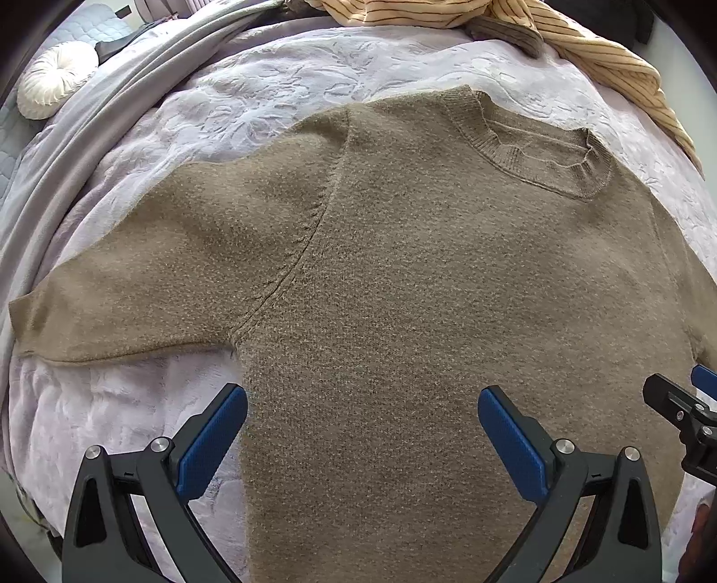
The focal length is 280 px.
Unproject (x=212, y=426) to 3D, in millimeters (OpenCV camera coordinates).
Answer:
(-49, 40, 77)

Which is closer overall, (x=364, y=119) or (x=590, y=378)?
(x=590, y=378)

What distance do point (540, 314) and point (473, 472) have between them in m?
0.103

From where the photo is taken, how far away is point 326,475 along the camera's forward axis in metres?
0.132

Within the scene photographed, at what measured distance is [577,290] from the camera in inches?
5.91

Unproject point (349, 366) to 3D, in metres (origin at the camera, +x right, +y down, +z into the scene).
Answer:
(-0.006, 0.032, 0.148)

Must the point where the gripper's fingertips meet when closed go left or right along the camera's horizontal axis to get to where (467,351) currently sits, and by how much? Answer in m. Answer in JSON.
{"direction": "right", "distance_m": 0.061}

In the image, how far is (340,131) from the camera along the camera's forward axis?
0.182 metres

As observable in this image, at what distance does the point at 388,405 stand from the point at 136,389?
0.180 meters

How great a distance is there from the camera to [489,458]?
126 millimetres

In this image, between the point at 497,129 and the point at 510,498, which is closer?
the point at 510,498

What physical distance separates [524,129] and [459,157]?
0.313 feet

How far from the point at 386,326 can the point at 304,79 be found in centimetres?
27.9

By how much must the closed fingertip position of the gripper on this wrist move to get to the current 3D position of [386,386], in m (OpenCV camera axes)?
(0.014, 0.008, 0.013)

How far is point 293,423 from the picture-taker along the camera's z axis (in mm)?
140

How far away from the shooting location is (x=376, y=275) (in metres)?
0.159

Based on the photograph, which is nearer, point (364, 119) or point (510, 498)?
point (510, 498)

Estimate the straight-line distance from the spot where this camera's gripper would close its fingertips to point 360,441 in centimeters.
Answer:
3.8

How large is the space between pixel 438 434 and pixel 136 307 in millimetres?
226

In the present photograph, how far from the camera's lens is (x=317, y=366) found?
0.488 feet

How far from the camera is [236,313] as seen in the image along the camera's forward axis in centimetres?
15.8

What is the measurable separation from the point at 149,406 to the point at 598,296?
333mm

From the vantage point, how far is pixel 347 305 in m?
0.156

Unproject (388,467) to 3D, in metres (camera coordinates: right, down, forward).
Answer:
(0.015, 0.086, 0.132)

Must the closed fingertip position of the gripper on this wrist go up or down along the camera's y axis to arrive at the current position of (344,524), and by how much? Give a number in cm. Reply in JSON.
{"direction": "down", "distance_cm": 8.8}
